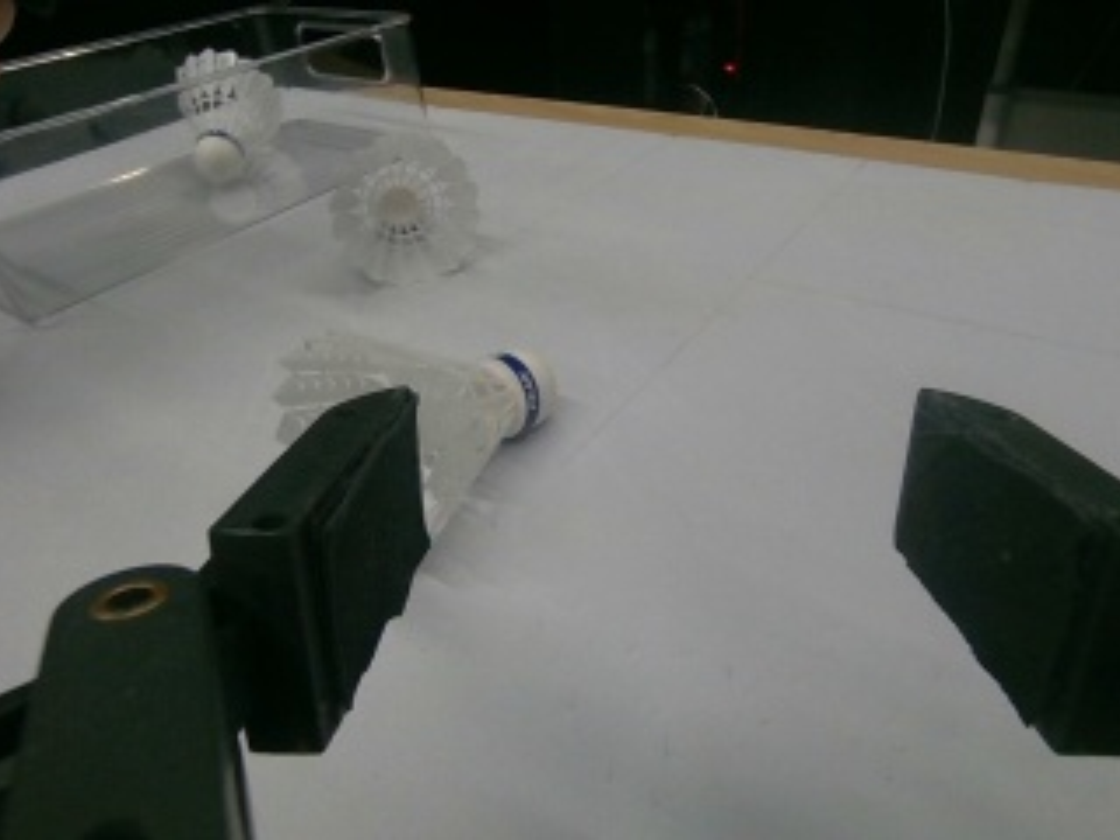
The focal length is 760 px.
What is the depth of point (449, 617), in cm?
18.7
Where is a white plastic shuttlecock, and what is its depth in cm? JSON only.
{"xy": [229, 106], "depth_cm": 35.2}
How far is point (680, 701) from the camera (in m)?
0.165
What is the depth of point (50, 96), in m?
0.407
